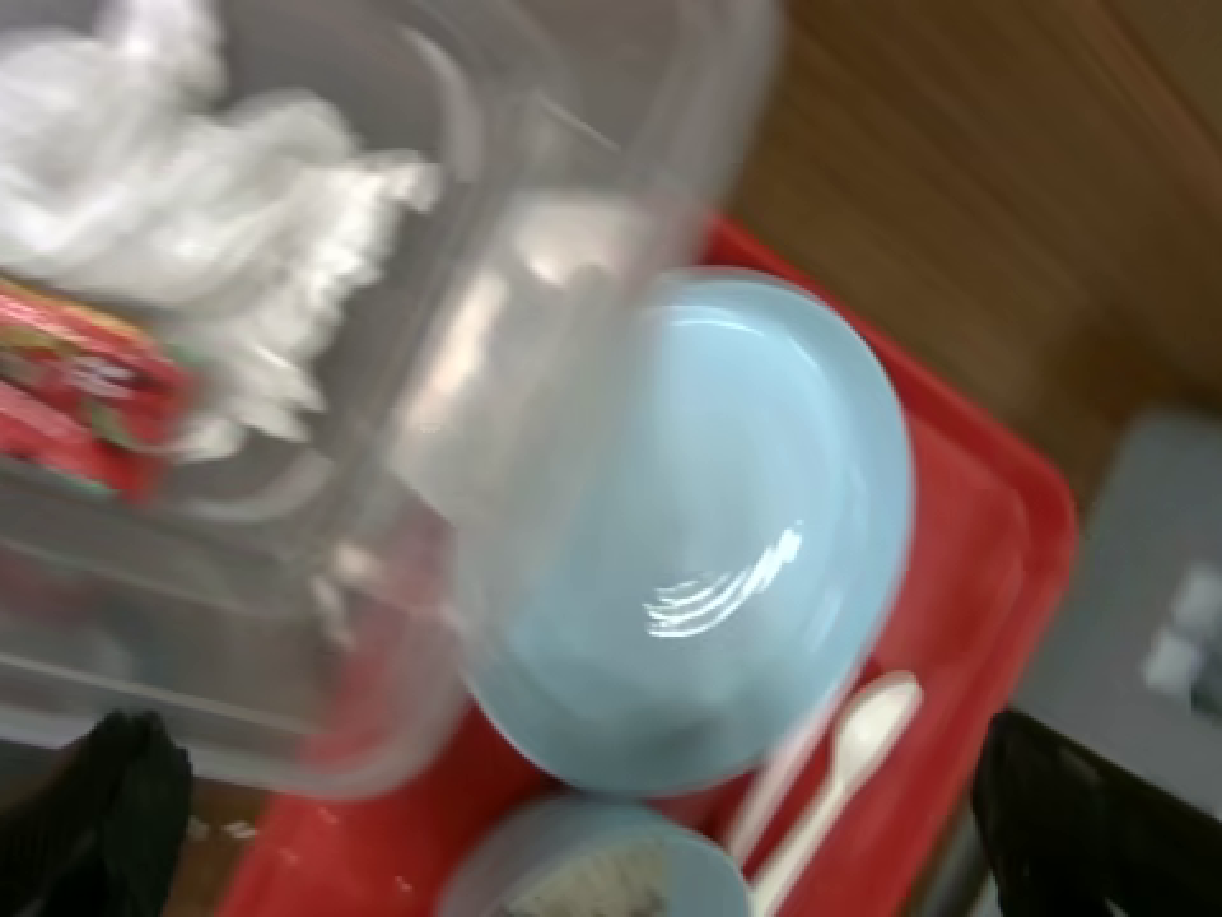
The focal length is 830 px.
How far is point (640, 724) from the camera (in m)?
0.306
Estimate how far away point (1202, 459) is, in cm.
37.9
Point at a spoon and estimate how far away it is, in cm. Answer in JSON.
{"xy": [882, 709], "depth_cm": 35.4}
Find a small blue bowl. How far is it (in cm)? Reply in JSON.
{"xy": [696, 622], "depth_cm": 31.1}
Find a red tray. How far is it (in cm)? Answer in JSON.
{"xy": [352, 857], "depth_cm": 27.6}
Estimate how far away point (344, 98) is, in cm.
22.3
